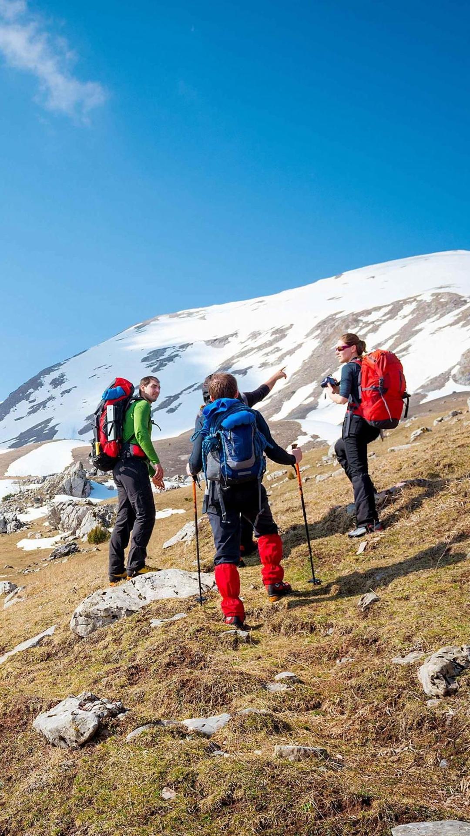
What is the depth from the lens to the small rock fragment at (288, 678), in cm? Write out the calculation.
Opposite edges: (274, 677), (299, 678)
Actual span parallel to the image plane: about 24.0 cm
Apparent span = sqrt((299 - 274)^2 + (678 - 677)^2) = 25 px
Focal length: about 540 px
Depth = focal length * actual span / apparent span = 540 * 24.0 / 25 = 518.4 cm
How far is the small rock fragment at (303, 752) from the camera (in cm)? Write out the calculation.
Opposite edges: (273, 752), (327, 755)
Actual span parallel to the image plane: about 38.5 cm
Apparent span = sqrt((327 - 273)^2 + (755 - 752)^2) = 54 px
Depth = focal length * actual span / apparent span = 540 * 38.5 / 54 = 385.0 cm
